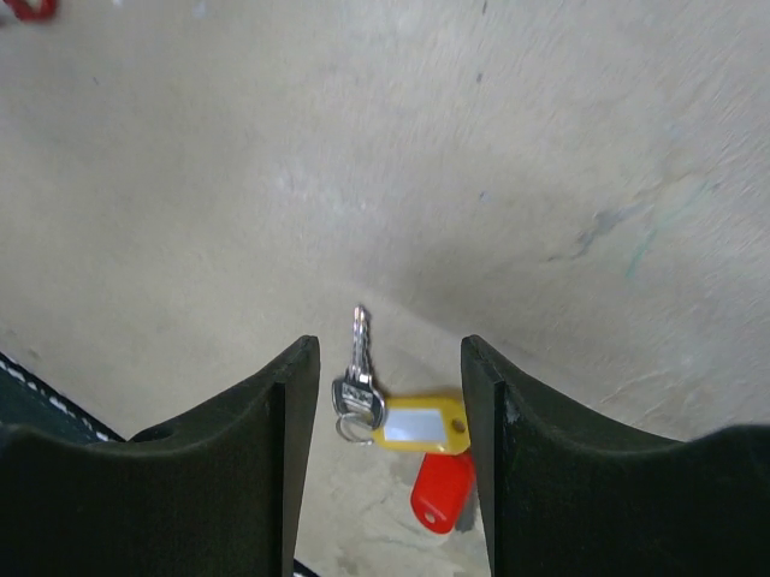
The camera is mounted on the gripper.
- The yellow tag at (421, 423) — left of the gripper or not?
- no
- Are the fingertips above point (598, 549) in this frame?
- yes
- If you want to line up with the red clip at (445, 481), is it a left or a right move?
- right
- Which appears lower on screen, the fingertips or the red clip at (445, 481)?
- the red clip at (445, 481)
